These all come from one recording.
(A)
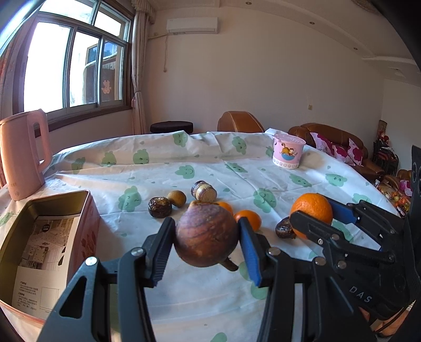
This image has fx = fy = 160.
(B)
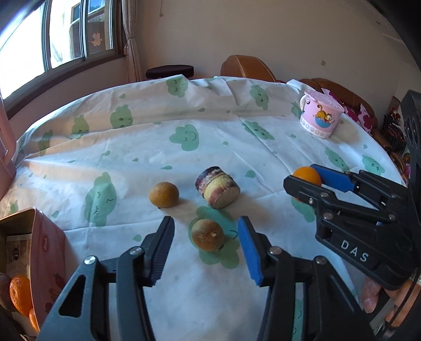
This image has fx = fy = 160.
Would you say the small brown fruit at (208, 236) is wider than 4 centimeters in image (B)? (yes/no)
no

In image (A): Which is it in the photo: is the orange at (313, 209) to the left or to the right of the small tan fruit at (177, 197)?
right

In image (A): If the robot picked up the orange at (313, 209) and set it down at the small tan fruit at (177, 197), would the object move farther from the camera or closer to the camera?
farther

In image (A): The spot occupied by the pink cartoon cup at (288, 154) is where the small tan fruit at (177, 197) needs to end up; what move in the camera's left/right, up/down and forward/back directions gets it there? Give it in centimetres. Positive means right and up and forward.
(27.1, 9.8, 15.6)

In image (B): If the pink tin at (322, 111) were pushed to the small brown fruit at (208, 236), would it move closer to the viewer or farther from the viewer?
closer

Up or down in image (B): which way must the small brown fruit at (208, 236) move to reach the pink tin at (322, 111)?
up

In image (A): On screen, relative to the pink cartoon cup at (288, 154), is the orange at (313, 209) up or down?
down

